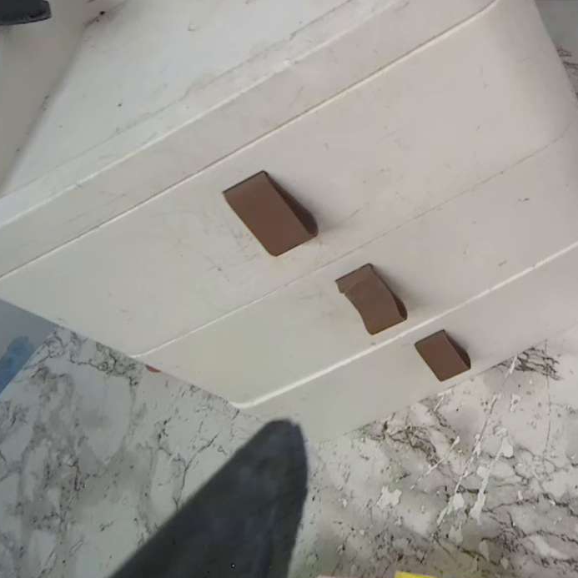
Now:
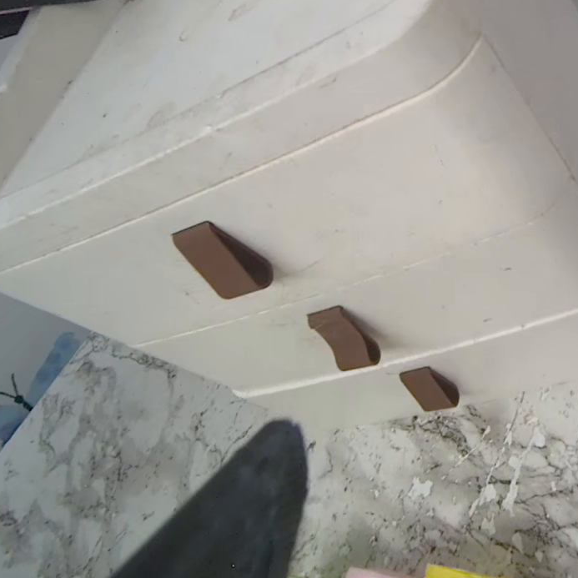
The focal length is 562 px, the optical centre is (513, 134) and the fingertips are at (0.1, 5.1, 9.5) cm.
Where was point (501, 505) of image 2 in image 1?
[469, 514]
